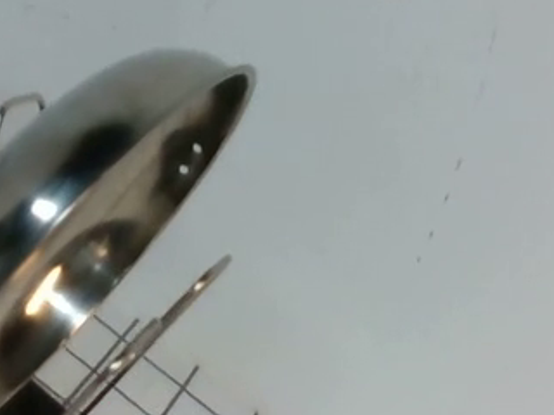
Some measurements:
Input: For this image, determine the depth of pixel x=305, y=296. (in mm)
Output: 645 millimeters
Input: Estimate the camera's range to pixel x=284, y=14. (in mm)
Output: 589 millimeters
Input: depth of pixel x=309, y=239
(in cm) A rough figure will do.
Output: 63 centimeters
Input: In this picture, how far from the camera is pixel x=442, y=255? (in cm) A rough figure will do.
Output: 61 centimeters
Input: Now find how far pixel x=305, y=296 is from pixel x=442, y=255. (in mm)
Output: 89 millimeters
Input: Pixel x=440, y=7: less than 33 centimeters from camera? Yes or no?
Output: no
